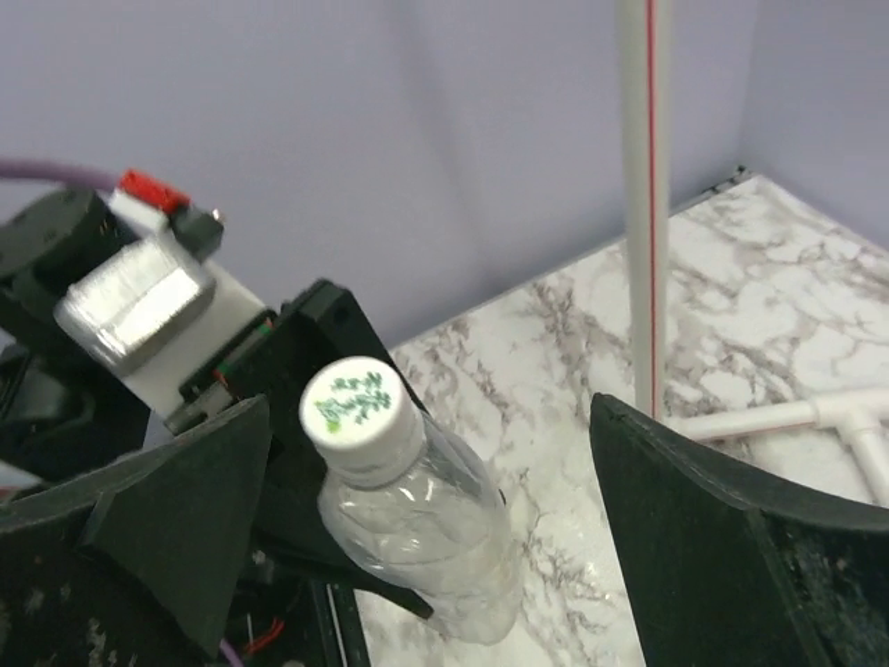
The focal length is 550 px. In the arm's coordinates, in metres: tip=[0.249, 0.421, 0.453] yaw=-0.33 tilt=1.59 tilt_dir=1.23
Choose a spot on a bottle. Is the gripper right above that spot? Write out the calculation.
Bottle: at (411, 506)
Where the gripper would land: (472, 492)
Offset right in the picture ≈ -0.016 m
Offset up in the picture ≈ -0.010 m
Picture right, in the arm's axes = (cos(yaw), sin(yaw)) = (cos(-0.33), sin(-0.33)) = (0.946, -0.324)
Picture up, in the arm's axes = (-sin(yaw), cos(yaw)) = (0.324, 0.946)
Move = offset right × picture right + offset up × picture up = -0.016 × (0.946, -0.324) + (-0.010) × (0.324, 0.946) = (-0.018, -0.004) m
Goal = tip + move = (0.249, 0.421) + (-0.018, -0.004) = (0.231, 0.417) m
Distance to move = √((-0.018)² + (-0.004)²) = 0.018 m
Lined up (within 0.02 m)? 0.018 < 0.02, so yes
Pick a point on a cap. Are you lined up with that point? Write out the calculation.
Cap: at (359, 416)
Where the gripper would land: (472, 492)
Offset right in the picture ≈ -0.017 m
Offset up in the picture ≈ -0.002 m
Picture right, in the arm's axes = (cos(yaw), sin(yaw)) = (cos(-0.33), sin(-0.33)) = (0.946, -0.324)
Picture up, in the arm's axes = (-sin(yaw), cos(yaw)) = (0.324, 0.946)
Move = offset right × picture right + offset up × picture up = -0.017 × (0.946, -0.324) + (-0.002) × (0.324, 0.946) = (-0.017, 0.004) m
Goal = tip + move = (0.249, 0.421) + (-0.017, 0.004) = (0.232, 0.425) m
Distance to move = √((-0.017)² + 0.004²) = 0.017 m
Lined up (within 0.02 m)? 0.017 < 0.02, so yes
